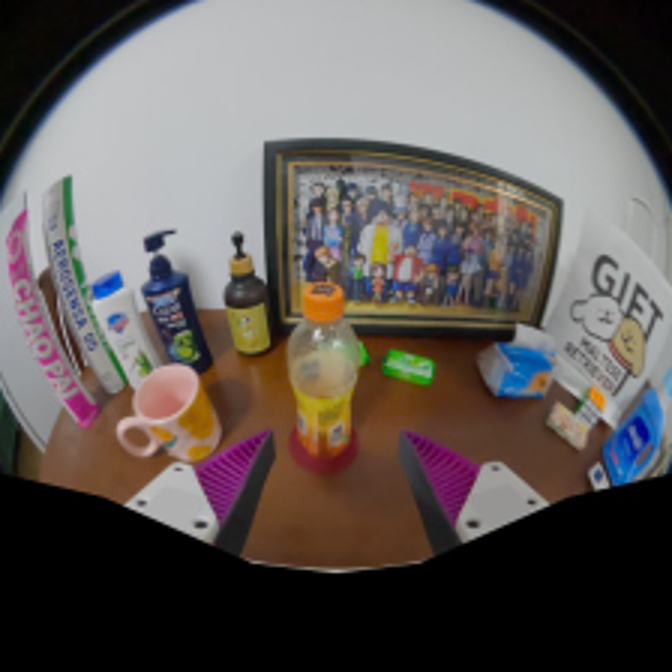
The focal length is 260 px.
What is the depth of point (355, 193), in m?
0.396
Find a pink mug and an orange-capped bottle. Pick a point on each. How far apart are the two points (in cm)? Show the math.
Pink mug: at (172, 403), depth ≈ 31.0 cm
Orange-capped bottle: at (322, 352), depth ≈ 20.1 cm
Offset in the image plane ≈ 23.9 cm
Depth offset = 31.0 − 20.1 = 10.9 cm
Straight-line distance = √(offset in the image plane² + depth offset²) = √(23.9² + 10.9²) = 26.3 cm
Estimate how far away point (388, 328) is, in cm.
49.7
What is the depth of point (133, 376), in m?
0.340
